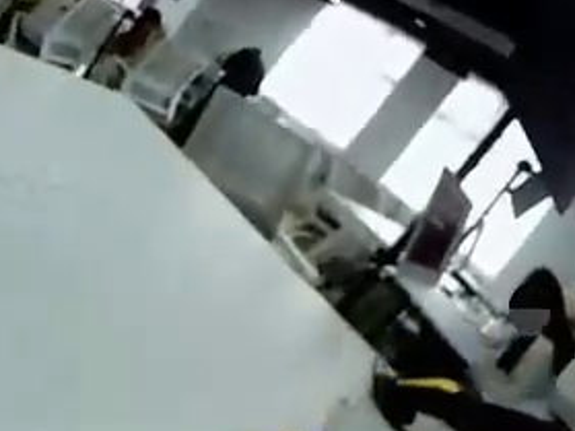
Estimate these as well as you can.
How far does the camera sit from the spot at (3,153)? 1.5 ft.
Which is closest to the camera between the spot at (540,217) and the spot at (336,267)? The spot at (336,267) is closer.
What's the distance from my viewpoint to the spot at (425,116)? 14.7 ft, roughly.
What's the as-the-crow-flies distance from the spot at (425,116) to the spot at (155,190)? About 13.9 ft.
Looking at this photo, would you say the spot at (326,207) is nearer to the camera than the spot at (155,190)? Write 1 for yes and 0 for no. 0
From where this photo was taken, how far away is the spot at (99,40)? I'd say 7.7 ft.
If you measured straight from the spot at (99,40) to the spot at (540,217) with a ruler, what would you get? Somewhere around 12.9 ft.
